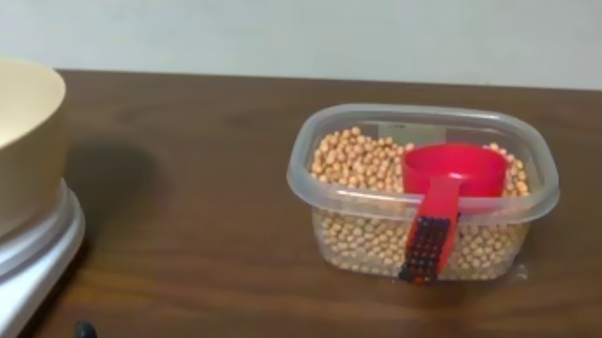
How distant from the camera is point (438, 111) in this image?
385mm

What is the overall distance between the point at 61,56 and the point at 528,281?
1.764ft

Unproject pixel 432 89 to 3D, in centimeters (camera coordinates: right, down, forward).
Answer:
(14.2, -8.6, 59.2)

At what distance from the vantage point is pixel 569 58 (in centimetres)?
56.8

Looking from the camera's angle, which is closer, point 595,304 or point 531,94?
point 595,304

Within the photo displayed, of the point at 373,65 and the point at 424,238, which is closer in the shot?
the point at 424,238

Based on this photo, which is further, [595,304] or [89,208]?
[89,208]

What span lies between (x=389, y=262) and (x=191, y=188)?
180mm

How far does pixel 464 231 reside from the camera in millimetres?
305

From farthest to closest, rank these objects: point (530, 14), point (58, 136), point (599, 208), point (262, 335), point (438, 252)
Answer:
point (530, 14) → point (599, 208) → point (58, 136) → point (262, 335) → point (438, 252)

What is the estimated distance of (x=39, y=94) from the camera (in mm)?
380

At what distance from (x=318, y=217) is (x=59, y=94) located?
16.8 cm

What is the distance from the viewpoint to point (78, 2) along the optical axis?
609 millimetres

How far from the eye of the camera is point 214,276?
35.9 centimetres

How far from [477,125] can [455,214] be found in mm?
129

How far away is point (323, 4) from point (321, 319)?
359 mm

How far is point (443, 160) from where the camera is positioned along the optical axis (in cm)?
35.0

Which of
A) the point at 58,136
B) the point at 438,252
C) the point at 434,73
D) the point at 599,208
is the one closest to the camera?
the point at 438,252

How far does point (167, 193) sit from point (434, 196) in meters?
0.226

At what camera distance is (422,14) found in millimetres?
567

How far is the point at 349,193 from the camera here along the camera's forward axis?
11.86 inches

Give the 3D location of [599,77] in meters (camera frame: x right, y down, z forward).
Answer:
(0.324, -0.100, 0.575)

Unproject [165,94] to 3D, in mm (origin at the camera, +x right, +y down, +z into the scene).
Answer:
(-135, -76, 597)
